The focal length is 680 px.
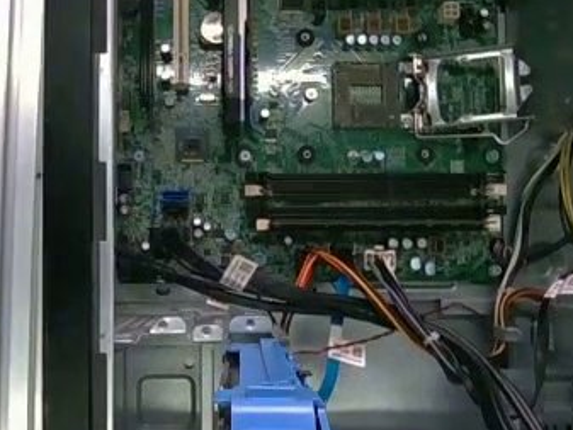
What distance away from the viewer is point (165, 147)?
0.42 meters

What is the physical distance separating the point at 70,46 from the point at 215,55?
6.68 inches

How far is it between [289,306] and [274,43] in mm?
173

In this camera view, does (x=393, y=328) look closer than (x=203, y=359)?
Yes

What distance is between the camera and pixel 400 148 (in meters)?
0.44

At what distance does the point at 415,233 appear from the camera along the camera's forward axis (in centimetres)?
42.9

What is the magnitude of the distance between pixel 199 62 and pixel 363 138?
0.372 feet

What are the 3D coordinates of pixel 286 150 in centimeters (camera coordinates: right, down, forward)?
(-0.1, -4.0, 42.8)

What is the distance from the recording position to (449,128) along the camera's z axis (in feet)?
1.44

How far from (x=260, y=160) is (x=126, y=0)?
0.13 meters

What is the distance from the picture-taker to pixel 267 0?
435 millimetres

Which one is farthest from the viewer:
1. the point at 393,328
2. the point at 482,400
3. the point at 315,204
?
the point at 315,204

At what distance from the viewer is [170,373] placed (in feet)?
1.39

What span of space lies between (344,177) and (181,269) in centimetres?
12.2

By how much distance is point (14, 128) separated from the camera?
43.3 centimetres

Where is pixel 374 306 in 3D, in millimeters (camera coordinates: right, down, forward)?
(48, 51, 378)

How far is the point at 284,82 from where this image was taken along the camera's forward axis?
1.415ft

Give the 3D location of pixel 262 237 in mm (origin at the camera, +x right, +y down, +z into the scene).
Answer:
(-15, 14, 420)

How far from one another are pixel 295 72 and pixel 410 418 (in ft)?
0.77

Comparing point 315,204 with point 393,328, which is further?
point 315,204

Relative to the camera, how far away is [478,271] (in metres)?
0.44

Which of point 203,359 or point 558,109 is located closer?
point 558,109

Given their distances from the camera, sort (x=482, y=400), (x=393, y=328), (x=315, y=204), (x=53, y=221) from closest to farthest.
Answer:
(x=53, y=221) < (x=482, y=400) < (x=393, y=328) < (x=315, y=204)
